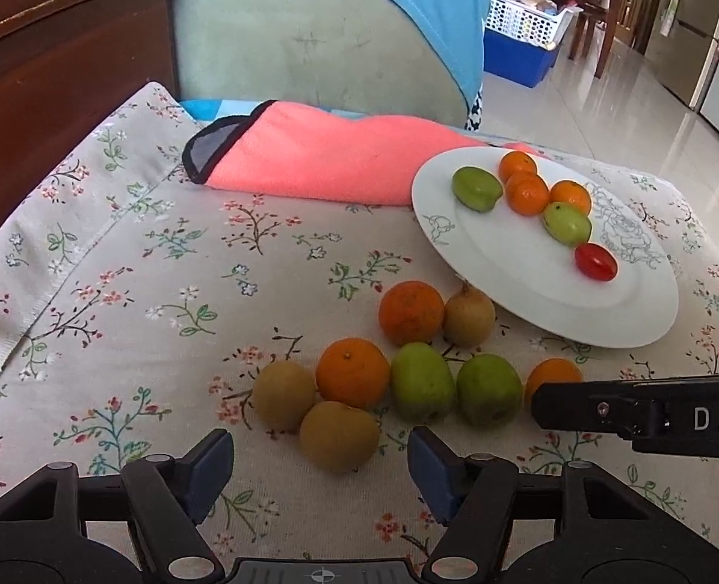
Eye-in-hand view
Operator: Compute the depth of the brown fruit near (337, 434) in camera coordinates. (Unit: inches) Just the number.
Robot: 6.4
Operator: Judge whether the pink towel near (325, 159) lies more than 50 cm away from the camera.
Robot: no
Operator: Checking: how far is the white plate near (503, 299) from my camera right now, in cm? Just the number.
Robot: 23.1
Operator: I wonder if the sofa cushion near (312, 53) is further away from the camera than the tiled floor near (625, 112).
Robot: no
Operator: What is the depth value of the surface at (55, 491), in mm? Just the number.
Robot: 73
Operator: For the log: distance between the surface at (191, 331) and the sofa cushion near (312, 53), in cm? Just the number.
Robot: 33.0
